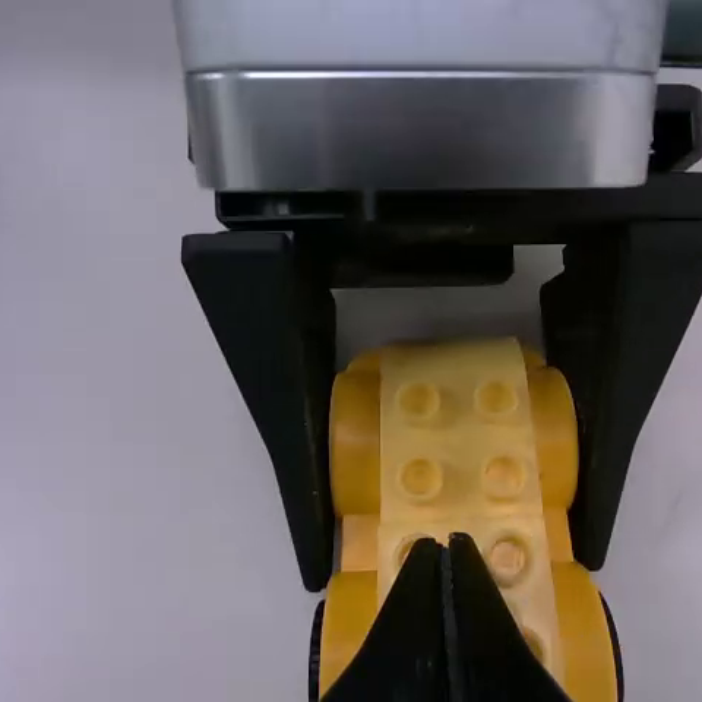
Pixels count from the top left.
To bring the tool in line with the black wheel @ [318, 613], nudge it left.
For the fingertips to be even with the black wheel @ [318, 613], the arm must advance 12 mm.
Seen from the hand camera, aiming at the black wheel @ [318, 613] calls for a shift down.
